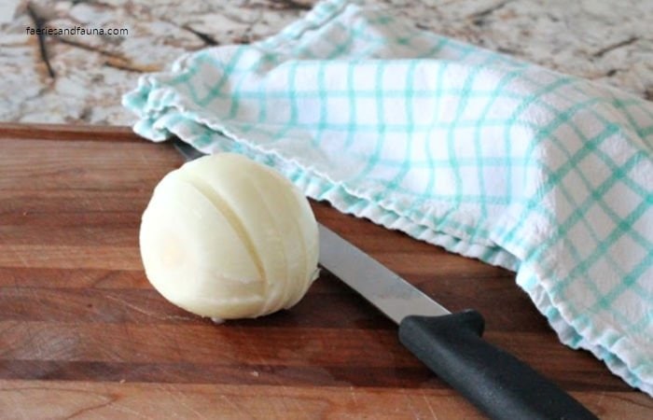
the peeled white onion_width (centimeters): 8.1
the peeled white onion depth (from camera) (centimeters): 62.1
